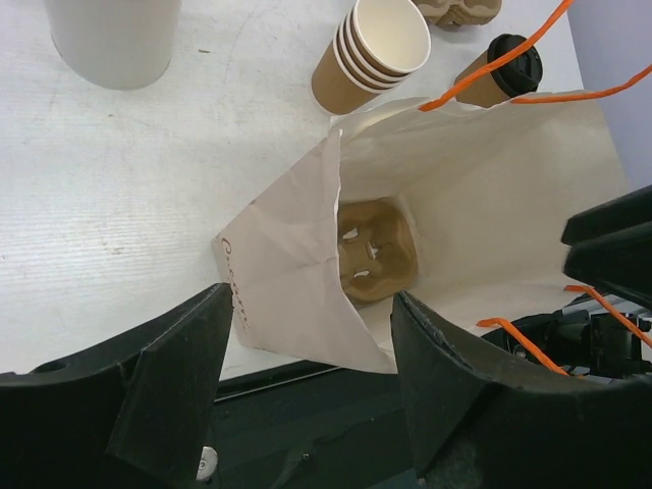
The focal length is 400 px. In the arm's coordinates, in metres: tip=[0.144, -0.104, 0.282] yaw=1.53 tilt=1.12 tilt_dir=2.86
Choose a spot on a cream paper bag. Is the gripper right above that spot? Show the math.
Cream paper bag: pixel (487, 183)
Going straight down, the gripper lands at: (196, 309)
Gap right in the image: about 0.212 m
Gap up in the image: about 0.110 m
Image right, in the arm's axes = (cos(yaw), sin(yaw)) = (cos(1.53), sin(1.53)) = (0.041, 0.999)
Image up, in the arm's axes = (-sin(yaw), cos(yaw)) = (-0.999, 0.041)
Move = gap right * image right + gap up * image up = 0.212 * (0.041, 0.999) + 0.110 * (-0.999, 0.041) = (-0.101, 0.216) m
Target = tip + move = (0.144, -0.104) + (-0.101, 0.216) = (0.043, 0.112) m
Distance to move = sqrt((-0.101)^2 + 0.216^2) = 0.238 m
Lined up (within 0.02 m)? 0.238 >= 0.02, so no
